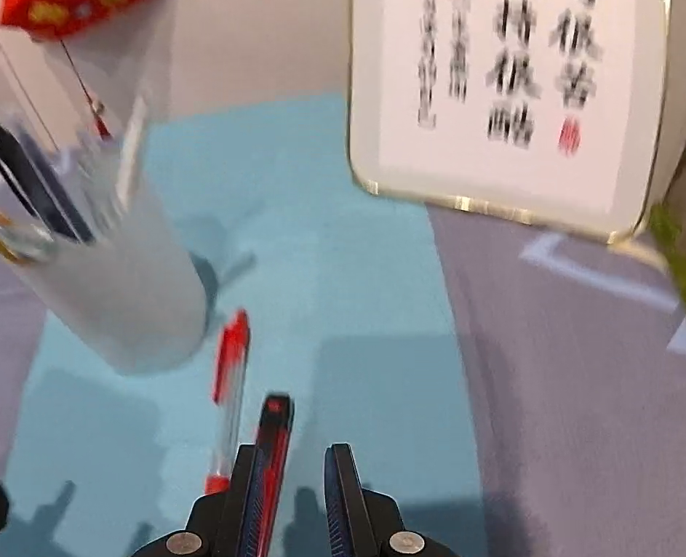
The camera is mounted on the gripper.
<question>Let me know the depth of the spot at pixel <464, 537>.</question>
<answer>0.158 meters</answer>
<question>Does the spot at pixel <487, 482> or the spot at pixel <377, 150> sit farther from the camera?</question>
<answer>the spot at pixel <377, 150></answer>
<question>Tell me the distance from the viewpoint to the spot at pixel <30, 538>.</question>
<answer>0.160 meters</answer>
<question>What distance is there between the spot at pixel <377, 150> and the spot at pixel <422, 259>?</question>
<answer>0.077 meters</answer>
